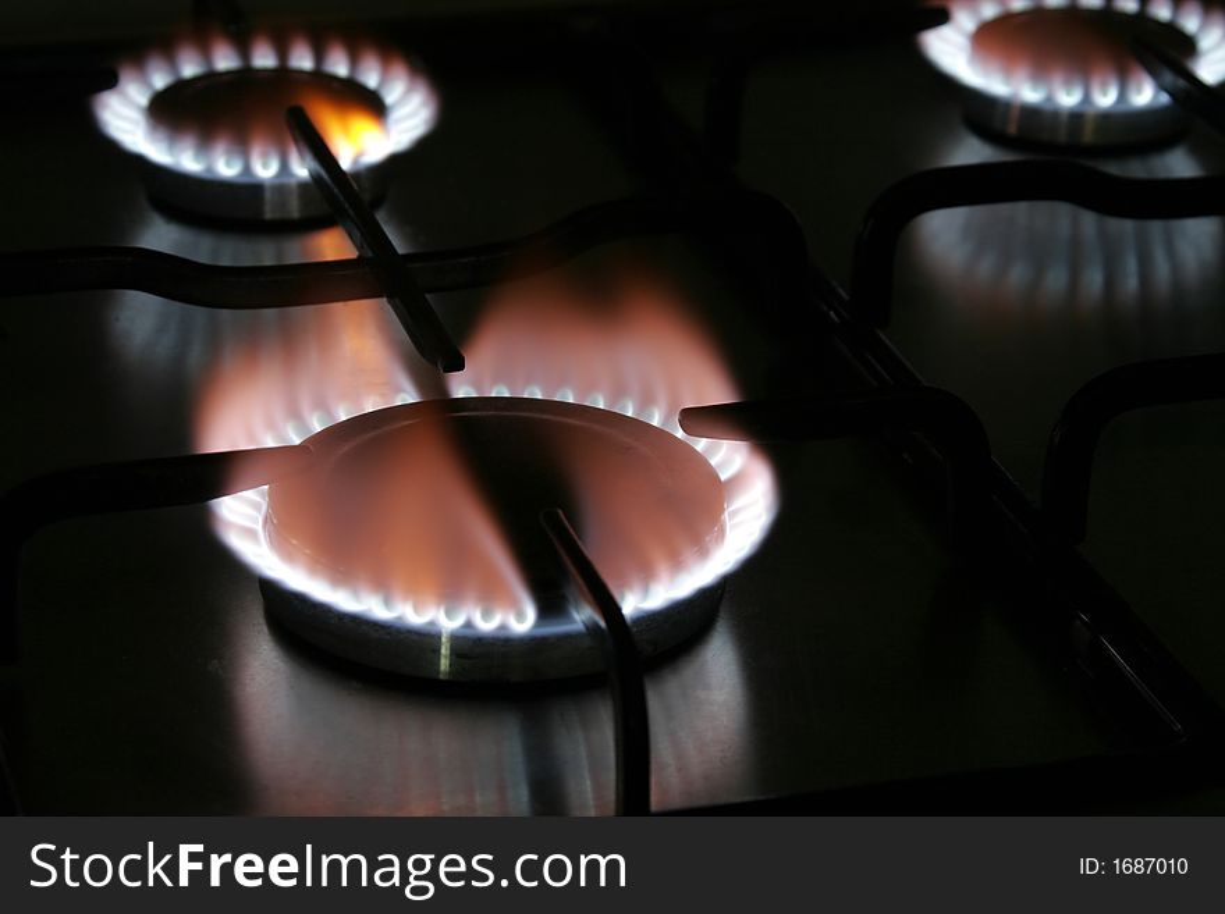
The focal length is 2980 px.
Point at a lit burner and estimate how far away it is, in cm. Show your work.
Location: (487, 479)
Edges: (216, 504), (771, 475)
Size in the image = √((771 − 216)² + (504 − 475)²) = 556 px
True size ≈ 11.9 cm
Distance = focal length × true size / size in the image = 2980 × 11.9 / 556 = 63.8 cm
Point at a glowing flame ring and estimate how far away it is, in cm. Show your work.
Location: (518, 619)
Edges: (230, 544), (773, 511)
Size in the image = √((773 − 230)² + (544 − 511)²) = 544 px
True size ≈ 11.7 cm
Distance = focal length × true size / size in the image = 2980 × 11.7 / 544 = 64.1 cm
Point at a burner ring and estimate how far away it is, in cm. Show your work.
Location: (515, 463)
Edges: (265, 576), (724, 514)
Size in the image = √((724 − 265)² + (576 − 514)²) = 463 px
True size ≈ 9.7 cm
Distance = focal length × true size / size in the image = 2980 × 9.7 / 463 = 62.4 cm
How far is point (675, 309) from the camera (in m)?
0.780
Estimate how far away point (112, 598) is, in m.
0.643
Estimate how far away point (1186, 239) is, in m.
0.836
